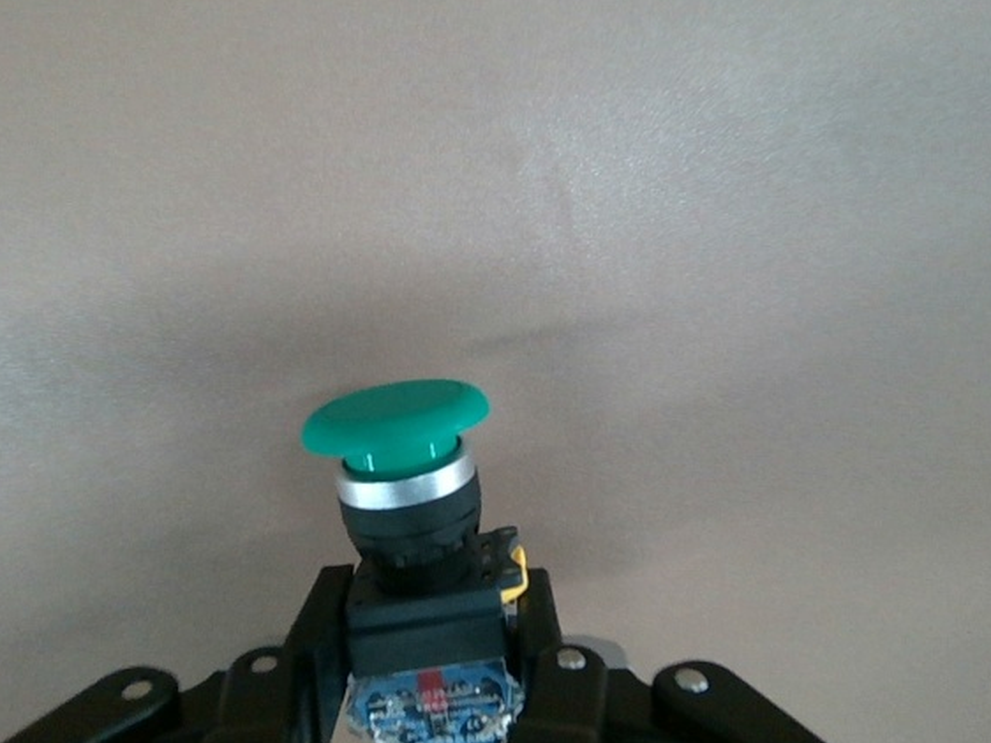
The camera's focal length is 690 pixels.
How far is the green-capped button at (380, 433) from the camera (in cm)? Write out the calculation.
Actual span: about 3.8 cm
Edge pixels: (309, 448), (487, 412)
Apparent span = sqrt((487 - 309)^2 + (448 - 412)^2) = 182 px
Distance = focal length * actual span / apparent span = 690 * 3.8 / 182 = 14.4 cm
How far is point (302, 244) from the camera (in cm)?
18.8
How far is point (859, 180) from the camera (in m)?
0.192
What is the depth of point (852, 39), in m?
0.186
